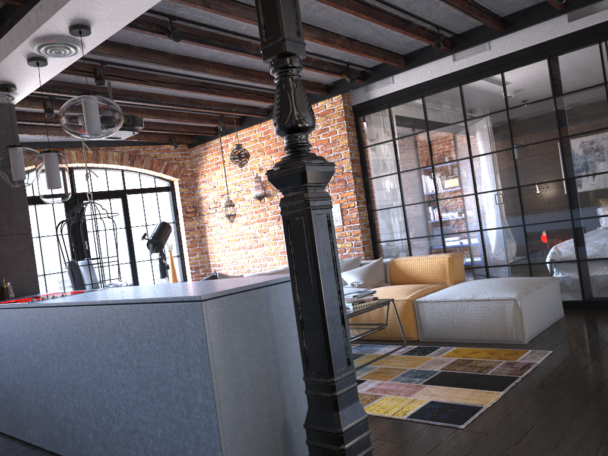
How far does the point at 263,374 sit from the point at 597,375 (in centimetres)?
201

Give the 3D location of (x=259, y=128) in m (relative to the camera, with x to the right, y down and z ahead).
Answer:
(-0.59, -1.37, 7.00)

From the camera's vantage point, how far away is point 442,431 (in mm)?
2479

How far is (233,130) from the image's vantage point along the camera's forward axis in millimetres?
7269

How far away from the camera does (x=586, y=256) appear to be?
4724 millimetres

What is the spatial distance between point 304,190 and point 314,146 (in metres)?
4.57

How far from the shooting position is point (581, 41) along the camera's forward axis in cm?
460

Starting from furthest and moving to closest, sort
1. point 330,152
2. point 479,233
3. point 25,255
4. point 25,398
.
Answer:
point 330,152 > point 479,233 > point 25,255 > point 25,398

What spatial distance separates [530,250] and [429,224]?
1080mm

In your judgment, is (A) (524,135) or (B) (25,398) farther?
(A) (524,135)

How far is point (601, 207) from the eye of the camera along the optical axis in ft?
15.1

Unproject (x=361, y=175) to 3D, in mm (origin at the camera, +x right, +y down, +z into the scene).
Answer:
(675, -659, 6202)

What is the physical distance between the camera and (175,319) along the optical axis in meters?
2.03

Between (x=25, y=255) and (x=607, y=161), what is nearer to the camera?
(x=25, y=255)

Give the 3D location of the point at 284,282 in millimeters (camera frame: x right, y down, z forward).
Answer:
(-83, 220, 2252)

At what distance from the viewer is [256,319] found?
6.91 feet

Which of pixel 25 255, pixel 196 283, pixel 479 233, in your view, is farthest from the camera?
pixel 479 233

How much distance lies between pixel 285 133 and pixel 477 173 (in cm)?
381

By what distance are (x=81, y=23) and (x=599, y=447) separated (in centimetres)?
338

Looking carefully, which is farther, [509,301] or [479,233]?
[479,233]

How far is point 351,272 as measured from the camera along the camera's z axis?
5.44 meters

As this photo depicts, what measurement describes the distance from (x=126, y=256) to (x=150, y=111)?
39452 mm

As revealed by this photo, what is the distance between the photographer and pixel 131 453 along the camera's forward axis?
2341 mm
